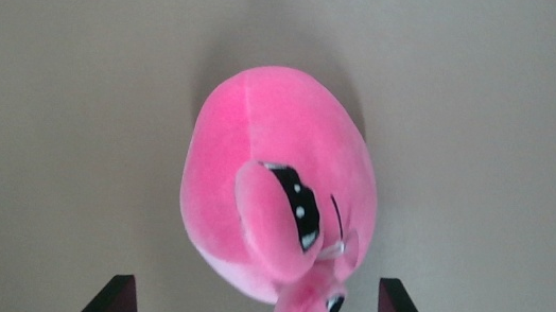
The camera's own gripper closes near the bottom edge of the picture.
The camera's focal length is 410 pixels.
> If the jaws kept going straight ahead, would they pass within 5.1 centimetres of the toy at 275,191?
yes
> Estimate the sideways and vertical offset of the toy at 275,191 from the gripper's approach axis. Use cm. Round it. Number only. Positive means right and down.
[1, -4]
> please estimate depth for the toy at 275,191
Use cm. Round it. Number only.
19
